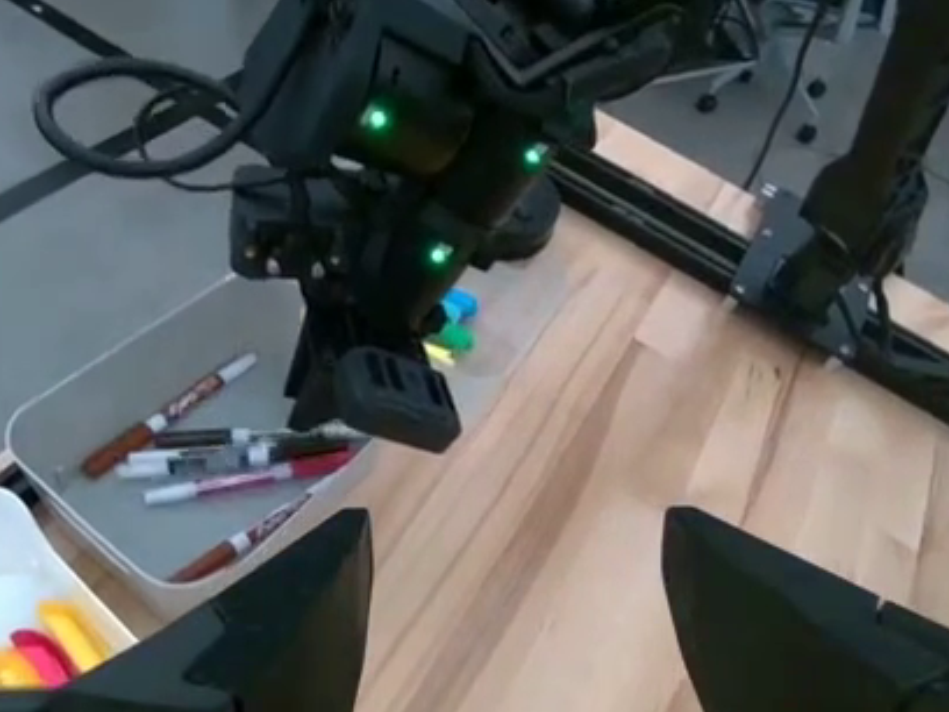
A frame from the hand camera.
If a printed copy of the photo were rotated by 180 degrees once, where would the yellow marker @ (63, 620) be, left or right? Answer: right
Which way, left or right, would I slide the gripper in a photo edit to move it away from the yellow highlighter @ (12, 668)? Answer: right
Were the yellow highlighter @ (12, 668) exchanged with an item placed at the very middle of the picture, in which direction, left or right, would the yellow highlighter @ (12, 668) be carried? Answer: right
Splitting the image down the middle, would the left piece hold less or more of the yellow marker @ (63, 620) than the right piece? Answer: more
